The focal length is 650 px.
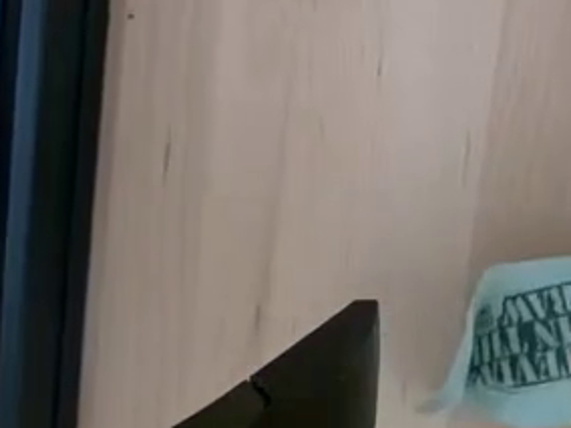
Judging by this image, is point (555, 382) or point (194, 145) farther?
point (194, 145)

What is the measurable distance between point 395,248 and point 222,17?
68 millimetres

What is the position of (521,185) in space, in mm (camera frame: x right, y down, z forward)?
(50, -6, 132)

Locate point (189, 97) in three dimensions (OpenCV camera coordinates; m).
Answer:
(-0.022, -0.028, 0.163)

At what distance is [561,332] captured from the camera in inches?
4.86

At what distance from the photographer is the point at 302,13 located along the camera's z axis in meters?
0.150

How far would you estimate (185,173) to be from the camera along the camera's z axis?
0.165 metres

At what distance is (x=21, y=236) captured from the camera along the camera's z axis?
0.545 feet

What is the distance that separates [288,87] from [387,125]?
0.083 ft

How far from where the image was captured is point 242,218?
6.27 inches

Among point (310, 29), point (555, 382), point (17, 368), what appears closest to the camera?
point (555, 382)

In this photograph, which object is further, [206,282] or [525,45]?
[206,282]

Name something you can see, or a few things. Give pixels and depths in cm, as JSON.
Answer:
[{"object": "far-corner packet", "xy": [549, 344], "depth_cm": 12.5}]

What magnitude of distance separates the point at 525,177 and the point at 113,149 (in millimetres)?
102

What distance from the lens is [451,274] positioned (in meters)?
0.139

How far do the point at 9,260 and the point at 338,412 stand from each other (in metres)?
0.116

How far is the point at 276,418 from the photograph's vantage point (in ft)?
0.219

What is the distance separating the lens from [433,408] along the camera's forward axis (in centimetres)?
14.2
